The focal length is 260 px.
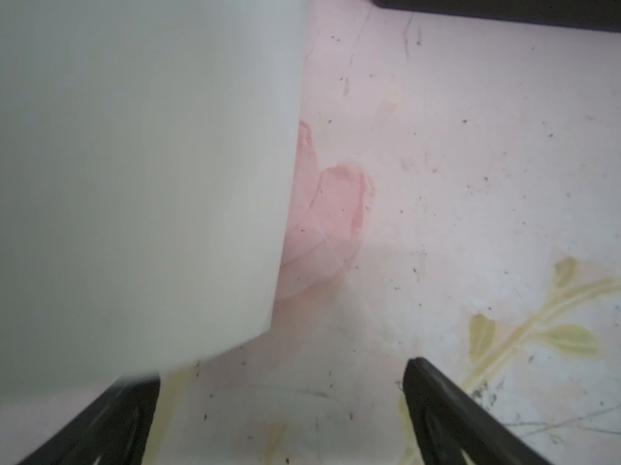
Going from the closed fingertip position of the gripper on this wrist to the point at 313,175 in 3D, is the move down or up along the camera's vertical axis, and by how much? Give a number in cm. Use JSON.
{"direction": "up", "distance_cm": 7.8}

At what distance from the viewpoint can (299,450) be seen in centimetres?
11.4

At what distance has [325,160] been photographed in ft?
0.488

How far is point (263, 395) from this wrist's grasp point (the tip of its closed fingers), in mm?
31

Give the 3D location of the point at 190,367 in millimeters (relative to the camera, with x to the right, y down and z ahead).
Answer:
(-55, 58, 115)

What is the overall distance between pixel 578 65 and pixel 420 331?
196 millimetres

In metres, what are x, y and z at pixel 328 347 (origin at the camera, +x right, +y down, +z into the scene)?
(0.008, 0.050, 0.125)

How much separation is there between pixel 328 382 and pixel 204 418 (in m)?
0.057

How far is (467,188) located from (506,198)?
0.072ft

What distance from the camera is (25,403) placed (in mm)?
102

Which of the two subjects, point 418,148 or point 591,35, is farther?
point 591,35

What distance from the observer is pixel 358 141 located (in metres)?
0.154

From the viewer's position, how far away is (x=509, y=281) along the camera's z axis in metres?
0.145

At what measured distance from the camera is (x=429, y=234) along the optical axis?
5.74 inches

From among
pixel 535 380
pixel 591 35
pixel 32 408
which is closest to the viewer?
pixel 32 408

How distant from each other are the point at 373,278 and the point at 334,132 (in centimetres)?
8.0

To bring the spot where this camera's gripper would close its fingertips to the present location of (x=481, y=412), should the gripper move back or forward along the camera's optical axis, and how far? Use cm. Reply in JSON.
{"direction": "back", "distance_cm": 2.0}

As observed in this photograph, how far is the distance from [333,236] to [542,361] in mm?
110

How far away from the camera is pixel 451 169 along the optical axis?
0.157m

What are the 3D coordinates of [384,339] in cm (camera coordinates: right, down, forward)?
(3.4, 4.7, 12.9)

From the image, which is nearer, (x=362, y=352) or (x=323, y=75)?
(x=362, y=352)

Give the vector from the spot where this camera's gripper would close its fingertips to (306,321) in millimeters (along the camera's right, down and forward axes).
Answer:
(8, -9, 31)

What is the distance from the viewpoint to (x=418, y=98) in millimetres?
167

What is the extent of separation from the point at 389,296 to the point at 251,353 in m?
0.071

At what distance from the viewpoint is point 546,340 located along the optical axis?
0.458ft

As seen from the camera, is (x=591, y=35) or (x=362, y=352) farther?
(x=591, y=35)

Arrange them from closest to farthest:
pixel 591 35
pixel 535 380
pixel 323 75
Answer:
pixel 535 380, pixel 323 75, pixel 591 35
